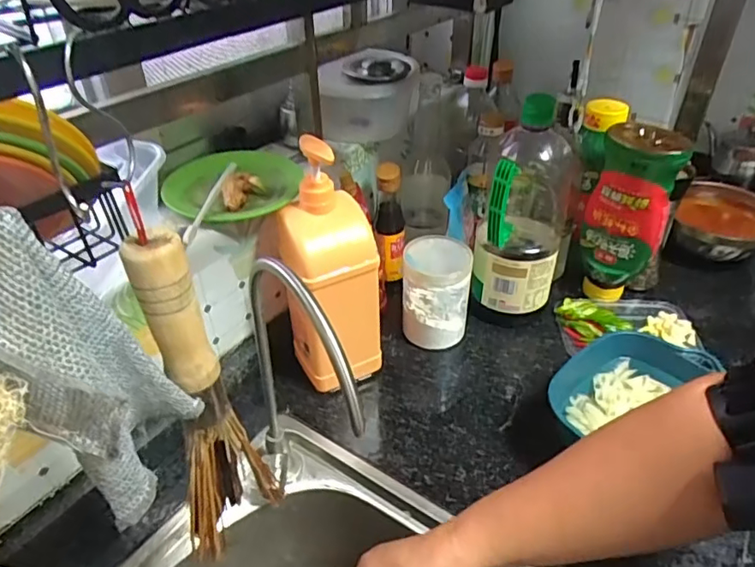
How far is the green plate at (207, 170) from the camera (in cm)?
59.6
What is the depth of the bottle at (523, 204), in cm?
67.5
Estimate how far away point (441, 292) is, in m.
0.660
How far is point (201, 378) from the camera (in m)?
0.312
